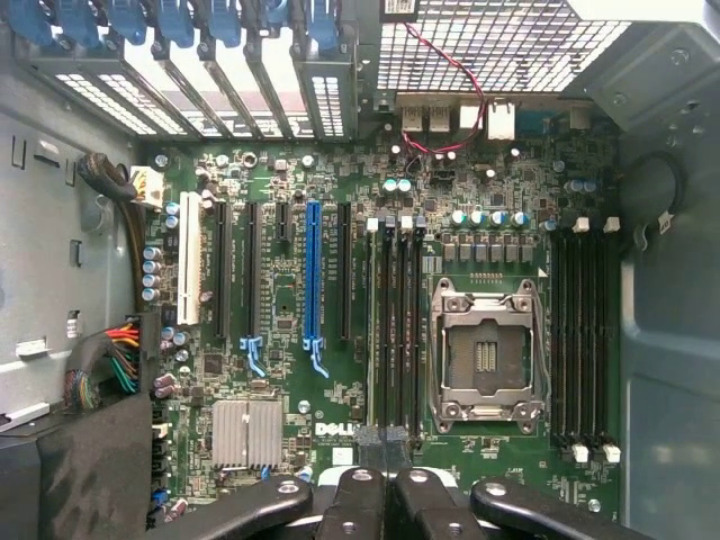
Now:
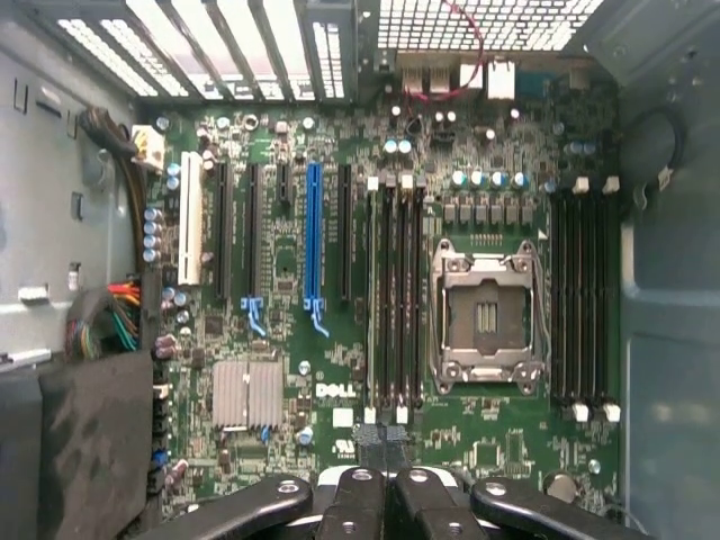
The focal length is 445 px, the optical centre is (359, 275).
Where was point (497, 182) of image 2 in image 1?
[497, 221]
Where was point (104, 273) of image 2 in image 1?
[102, 316]
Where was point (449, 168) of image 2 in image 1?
[449, 206]
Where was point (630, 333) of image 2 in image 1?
[630, 374]
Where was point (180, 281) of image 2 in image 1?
[179, 321]
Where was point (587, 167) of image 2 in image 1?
[588, 204]
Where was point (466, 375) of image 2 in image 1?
[465, 414]
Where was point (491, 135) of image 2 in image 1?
[491, 173]
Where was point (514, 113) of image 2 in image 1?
[514, 151]
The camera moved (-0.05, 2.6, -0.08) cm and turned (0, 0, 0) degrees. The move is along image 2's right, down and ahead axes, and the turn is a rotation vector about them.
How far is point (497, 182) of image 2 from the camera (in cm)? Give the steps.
In image 1: (497, 221)
Lens distortion: small
Corrected for the turn = (497, 221) rotated by (0, 0, 0) degrees = (497, 221)
Disparity in y = 221 - 182 = 39 px
Pixels from centre = 221 - 275 = -54 px
Depth = (focal length * move down - pixels from centre * move ahead) / disparity = (445 * 2.6 - (-54) * (-0.08)) / 39 = (1157 - 4.32) / 39 = 1152.68 / 39 = 29.6 cm
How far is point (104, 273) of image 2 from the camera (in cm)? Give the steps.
In image 1: (102, 316)
Lens distortion: small
Corrected for the turn = (102, 316) rotated by (0, 0, 0) degrees = (102, 316)
Disparity in y = 316 - 273 = 43 px
Pixels from centre = 316 - 275 = 41 px
Depth = (focal length * move down - pixels from centre * move ahead) / disparity = (445 * 2.6 - 41 * (-0.08)) / 43 = (1157 - (-3.28)) / 43 = 1160.28 / 43 = 27.0 cm
